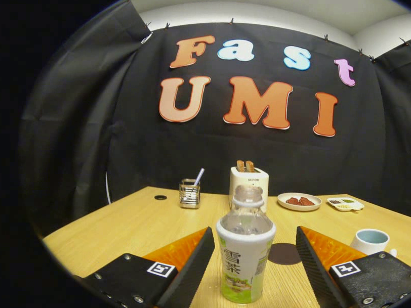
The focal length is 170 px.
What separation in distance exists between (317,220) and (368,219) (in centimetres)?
21.5

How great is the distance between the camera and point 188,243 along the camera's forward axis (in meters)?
0.12

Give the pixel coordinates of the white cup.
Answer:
(369, 240)

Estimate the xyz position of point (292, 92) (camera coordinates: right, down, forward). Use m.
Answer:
(0.446, -0.397, 0.758)

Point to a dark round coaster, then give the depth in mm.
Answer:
(284, 254), 260 mm

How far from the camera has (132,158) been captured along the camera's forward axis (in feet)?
2.99

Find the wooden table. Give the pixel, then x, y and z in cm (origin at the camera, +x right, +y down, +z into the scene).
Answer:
[131, 225], at (-23.8, 22.6, 41.5)

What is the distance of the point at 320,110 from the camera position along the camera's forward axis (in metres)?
0.74

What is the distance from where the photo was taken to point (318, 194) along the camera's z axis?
73.9cm

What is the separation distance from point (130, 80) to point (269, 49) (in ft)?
3.01

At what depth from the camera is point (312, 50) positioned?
0.76 meters

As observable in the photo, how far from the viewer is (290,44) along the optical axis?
783mm

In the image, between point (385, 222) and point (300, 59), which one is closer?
point (385, 222)

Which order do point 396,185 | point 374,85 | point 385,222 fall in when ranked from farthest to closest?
point 374,85, point 396,185, point 385,222

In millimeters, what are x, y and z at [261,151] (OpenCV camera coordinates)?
(269, -15, 778)

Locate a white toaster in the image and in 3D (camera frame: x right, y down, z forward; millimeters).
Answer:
[249, 180], at (131, 91, 481)

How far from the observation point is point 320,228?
350 mm

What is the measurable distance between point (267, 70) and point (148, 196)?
95.9 centimetres

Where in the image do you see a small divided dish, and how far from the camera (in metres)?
(345, 203), 0.477 metres

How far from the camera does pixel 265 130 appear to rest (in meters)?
0.77

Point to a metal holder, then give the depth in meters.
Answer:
[189, 192], 0.558 meters

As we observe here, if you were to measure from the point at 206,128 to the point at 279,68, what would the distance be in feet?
1.91

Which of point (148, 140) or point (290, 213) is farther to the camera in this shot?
point (148, 140)
